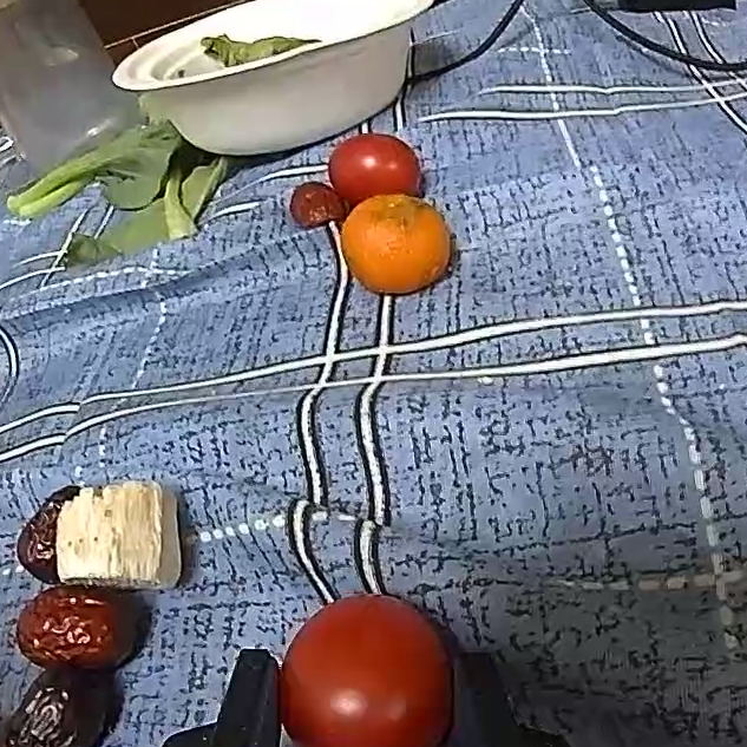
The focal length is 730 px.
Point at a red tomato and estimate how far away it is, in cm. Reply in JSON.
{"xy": [364, 681], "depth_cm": 10.8}
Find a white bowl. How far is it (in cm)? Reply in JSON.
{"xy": [355, 71], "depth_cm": 26.2}
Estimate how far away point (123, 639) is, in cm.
15.5
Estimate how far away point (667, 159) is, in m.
0.21
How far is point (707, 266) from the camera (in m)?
0.18
